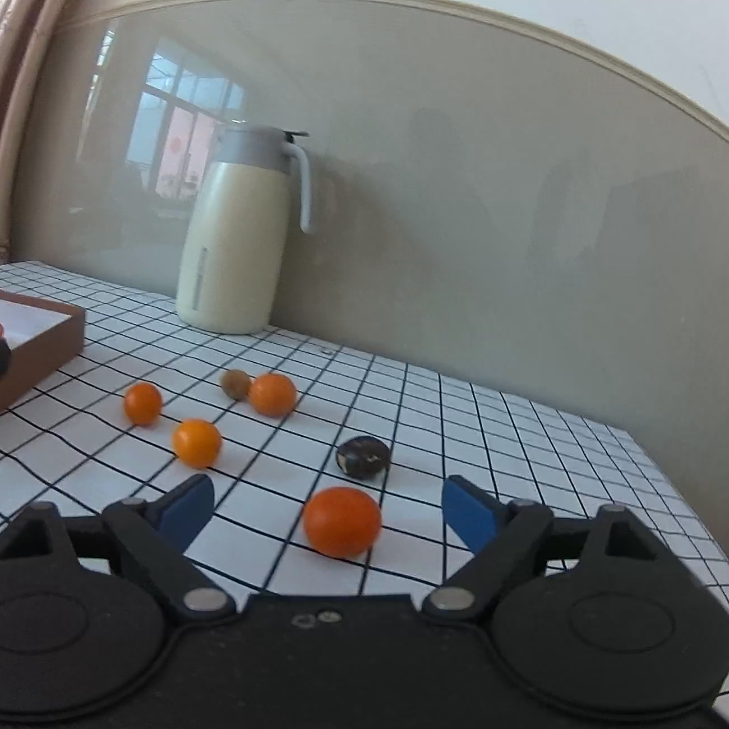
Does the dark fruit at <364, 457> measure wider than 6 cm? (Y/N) N
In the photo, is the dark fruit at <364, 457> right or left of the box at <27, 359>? right
